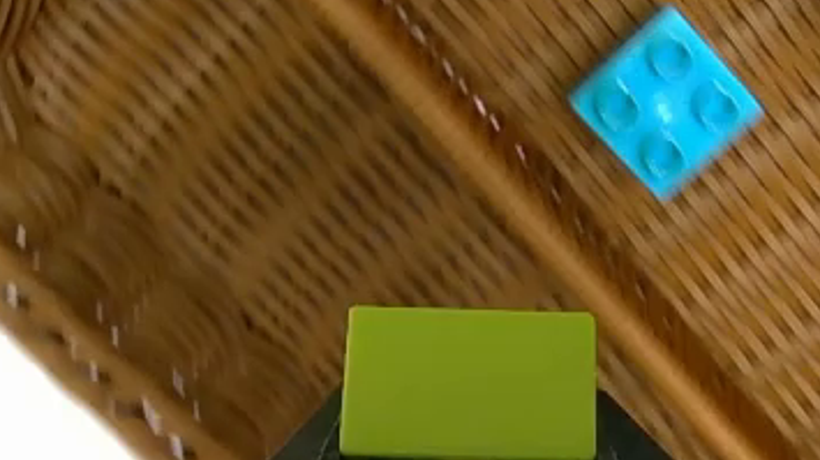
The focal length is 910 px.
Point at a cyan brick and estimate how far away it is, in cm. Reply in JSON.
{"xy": [666, 100], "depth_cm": 20.7}
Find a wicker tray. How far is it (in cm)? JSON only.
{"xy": [33, 100], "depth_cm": 23.2}
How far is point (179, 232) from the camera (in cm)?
24.5
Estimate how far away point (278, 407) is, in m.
0.24
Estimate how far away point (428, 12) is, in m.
0.22
